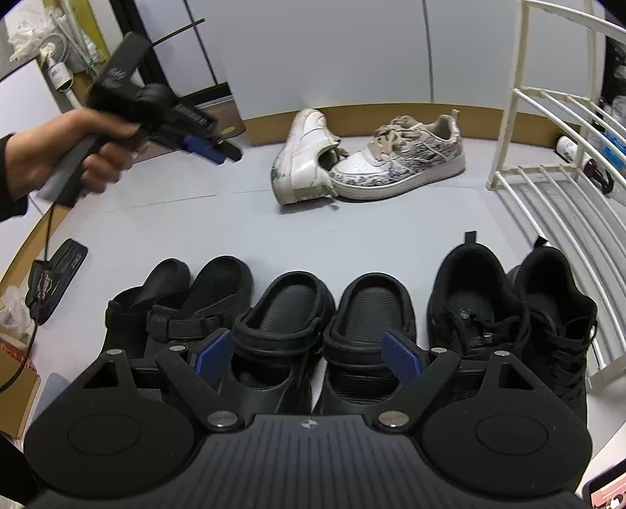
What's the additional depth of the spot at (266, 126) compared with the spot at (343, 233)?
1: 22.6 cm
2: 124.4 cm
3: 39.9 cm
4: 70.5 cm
1
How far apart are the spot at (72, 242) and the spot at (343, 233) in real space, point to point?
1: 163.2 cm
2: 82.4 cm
2
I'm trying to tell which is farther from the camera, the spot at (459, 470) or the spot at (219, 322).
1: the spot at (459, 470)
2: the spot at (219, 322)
2
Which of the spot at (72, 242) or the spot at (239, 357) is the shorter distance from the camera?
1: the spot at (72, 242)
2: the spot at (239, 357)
2
